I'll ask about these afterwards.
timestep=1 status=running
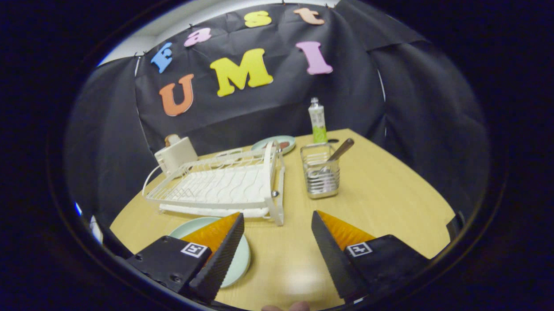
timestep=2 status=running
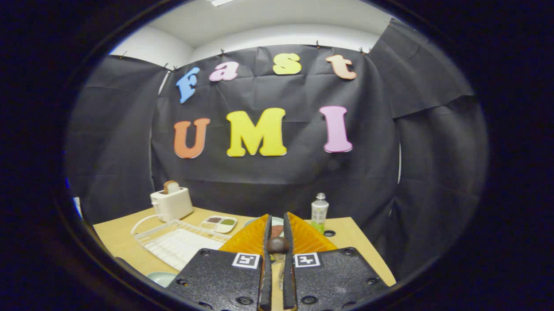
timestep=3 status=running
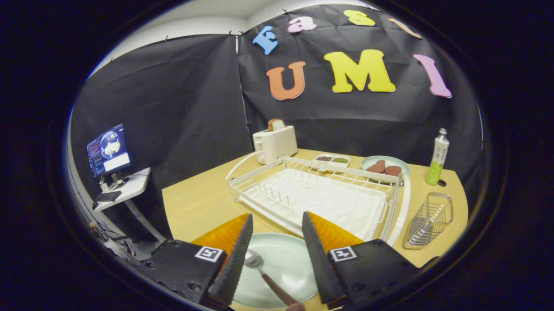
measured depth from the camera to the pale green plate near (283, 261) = 6.8 inches.
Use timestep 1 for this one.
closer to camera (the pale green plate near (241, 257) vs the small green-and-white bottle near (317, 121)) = The pale green plate.
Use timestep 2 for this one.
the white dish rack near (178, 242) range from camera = 13.2 inches.
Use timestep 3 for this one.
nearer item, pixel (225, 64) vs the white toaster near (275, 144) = The white toaster near (275, 144).
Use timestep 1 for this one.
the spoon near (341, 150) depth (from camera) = 8.7 inches.
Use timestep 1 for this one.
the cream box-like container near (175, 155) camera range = 21.3 inches.
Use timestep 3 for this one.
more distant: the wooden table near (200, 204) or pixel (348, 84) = Pixel (348, 84).
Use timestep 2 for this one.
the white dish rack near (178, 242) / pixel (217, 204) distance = 18.6 inches.
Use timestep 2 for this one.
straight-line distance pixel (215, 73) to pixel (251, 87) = 14.3 inches.
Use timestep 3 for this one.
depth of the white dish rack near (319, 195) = 14.5 inches.
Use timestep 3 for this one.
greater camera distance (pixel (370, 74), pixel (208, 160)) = Pixel (208, 160).
